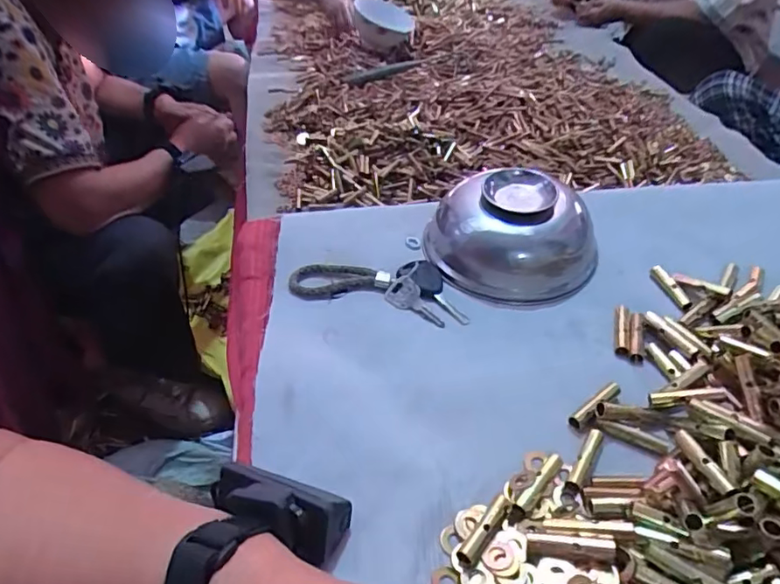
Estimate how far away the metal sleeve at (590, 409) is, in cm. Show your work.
Edges: (571, 427), (617, 384)
True size ≈ 4.1 cm
Size in the image = √((617 − 571)² + (427 − 384)²) = 63 px
Focal length ≈ 560 px
Depth = focal length × true size / size in the image = 560 × 4.1 / 63 = 36.4 cm
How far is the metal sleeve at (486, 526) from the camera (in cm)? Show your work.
Edges: (505, 496), (461, 565)
True size ≈ 4.4 cm
Size in the image = √((505 − 461)² + (565 − 496)²) = 82 px
Depth = focal length × true size / size in the image = 560 × 4.4 / 82 = 30.0 cm
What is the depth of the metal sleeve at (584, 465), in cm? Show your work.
Edges: (601, 431), (571, 494)
True size ≈ 4.1 cm
Size in the image = √((601 − 571)² + (494 − 431)²) = 70 px
Depth = focal length × true size / size in the image = 560 × 4.1 / 70 = 32.8 cm
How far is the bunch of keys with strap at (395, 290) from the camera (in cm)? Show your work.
Edges: (288, 282), (468, 320)
True size ≈ 14.6 cm
Size in the image = √((468 − 288)² + (320 − 282)²) = 184 px
Depth = focal length × true size / size in the image = 560 × 14.6 / 184 = 44.4 cm
